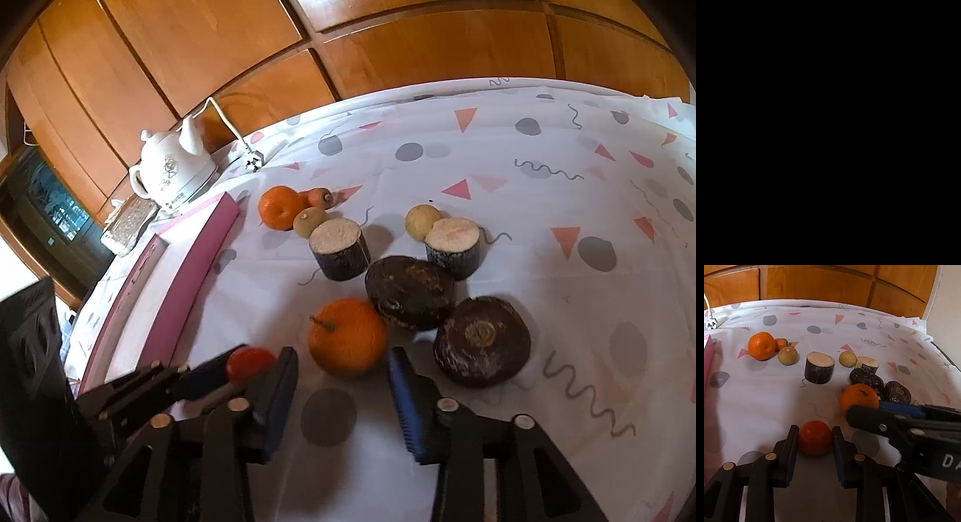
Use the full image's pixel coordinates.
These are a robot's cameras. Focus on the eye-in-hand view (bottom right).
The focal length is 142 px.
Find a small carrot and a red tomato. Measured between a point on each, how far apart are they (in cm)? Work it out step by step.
Small carrot: at (781, 343), depth ≈ 20.3 cm
Red tomato: at (815, 440), depth ≈ 9.9 cm
Difference in the image plane ≈ 12.1 cm
Depth difference = 20.3 − 9.9 = 10.4 cm
Distance = √(difference in the image plane² + depth difference²) = √(12.1² + 10.4²) = 16.0 cm
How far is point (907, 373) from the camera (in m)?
0.223
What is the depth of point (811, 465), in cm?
10.6
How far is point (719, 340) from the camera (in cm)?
20.7
